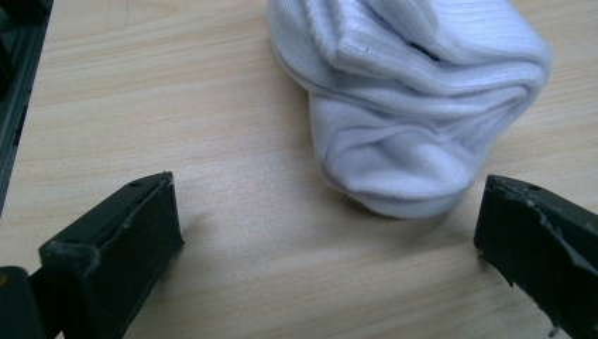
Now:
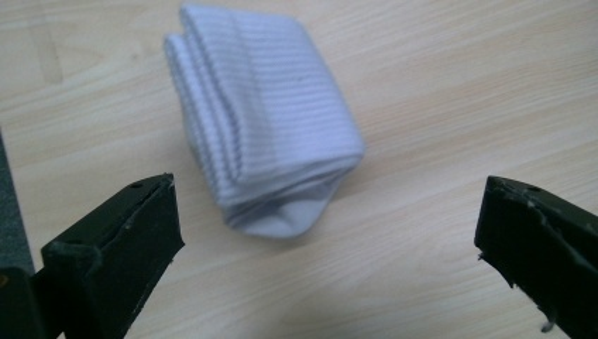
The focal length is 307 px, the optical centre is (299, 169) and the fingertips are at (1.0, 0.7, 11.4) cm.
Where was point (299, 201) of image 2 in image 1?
[445, 145]
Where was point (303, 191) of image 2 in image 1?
[457, 121]
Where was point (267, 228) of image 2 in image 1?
[389, 183]
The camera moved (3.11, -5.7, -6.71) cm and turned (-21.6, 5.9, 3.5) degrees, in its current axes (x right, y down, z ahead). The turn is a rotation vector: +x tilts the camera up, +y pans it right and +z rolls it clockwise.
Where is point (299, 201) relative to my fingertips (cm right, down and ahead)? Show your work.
Match in image 1: (445, 145)
Lens distortion: small
Without the rotation = (445, 145) rotated by (21.6, -5.9, -3.5) degrees = (416, 14)
Parallax in y = 14 − 201 = -187 px
Pixels from centre = 14 − 169 = -155 px
Depth = (focal length × move down − pixels from centre × move ahead) / parallax = (307 × (-5.7) − (-155) × (-6.71)) / (-187) = (-1749.9 − 1040.05) / (-187) = -2789.95 / (-187) = 14.9 cm
Right of the camera = (x − centre x) × depth / focal length = (299 − 299) × 14.9 / 307 = 0.0 cm
Down from the camera = (y − centre y) × depth / focal length = (201 − 169) × 14.9 / 307 = 1.6 cm
From the fingertips = (right, down, depth) − fingertips = (0.0, 1.6, 14.9) − (1.0, 0.7, 11.4) = (-1.0, 0.9, 3.5) cm
Would the fingertips close on that exact spot? no
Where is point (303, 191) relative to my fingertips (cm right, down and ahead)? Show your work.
Match in image 1: (457, 121)
Lens distortion: small
Without the rotation = (457, 121) rotated by (21.6, -5.9, -3.5) degrees = (431, -16)
Parallax in y = -16 − 191 = -207 px
Pixels from centre = -16 − 169 = -185 px
Depth = (focal length × move down − pixels from centre × move ahead) / parallax = (307 × (-5.7) − (-185) × (-6.71)) / (-207) = (-1749.9 − 1241.35) / (-207) = -2991.25 / (-207) = 14.5 cm
Right of the camera = (x − centre x) × depth / focal length = (303 − 299) × 14.5 / 307 = 0.2 cm
Down from the camera = (y − centre y) × depth / focal length = (191 − 169) × 14.5 / 307 = 1.0 cm
From the fingertips = (right, down, depth) − fingertips = (0.2, 1.0, 14.5) − (1.0, 0.7, 11.4) = (-0.8, 0.3, 3.1) cm
Would the fingertips close on that exact spot? no
